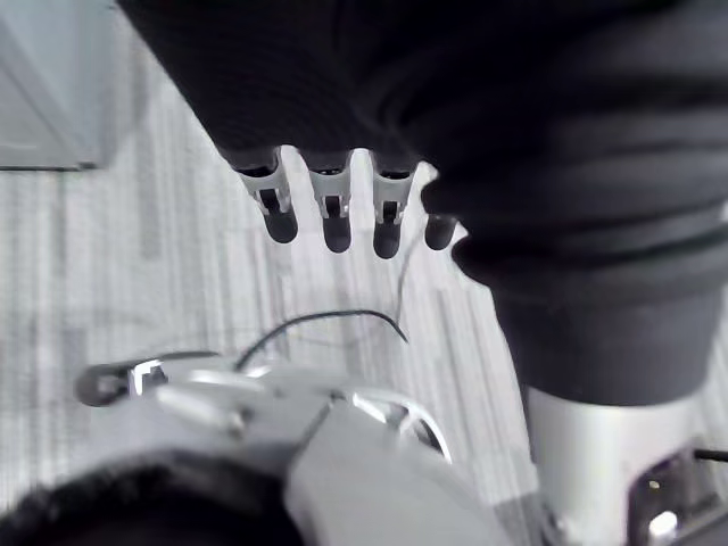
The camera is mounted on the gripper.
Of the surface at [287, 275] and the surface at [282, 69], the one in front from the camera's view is the surface at [282, 69].
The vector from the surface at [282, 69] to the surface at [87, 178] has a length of 69.2 centimeters.
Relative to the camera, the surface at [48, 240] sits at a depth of 53.4 centimeters.
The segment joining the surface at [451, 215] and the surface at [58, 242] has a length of 69.8 centimeters.
